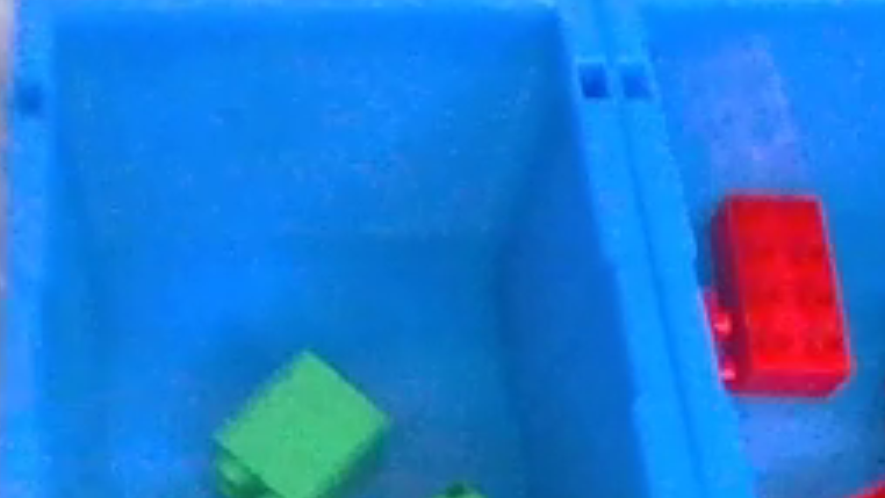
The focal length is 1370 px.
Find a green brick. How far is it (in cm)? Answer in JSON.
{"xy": [308, 430], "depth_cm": 38.2}
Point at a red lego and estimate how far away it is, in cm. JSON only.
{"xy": [775, 245], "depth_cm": 43.5}
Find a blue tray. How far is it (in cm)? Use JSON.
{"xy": [447, 186], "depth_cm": 41.3}
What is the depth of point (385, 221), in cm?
42.6
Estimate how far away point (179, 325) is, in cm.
42.9
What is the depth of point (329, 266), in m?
0.44
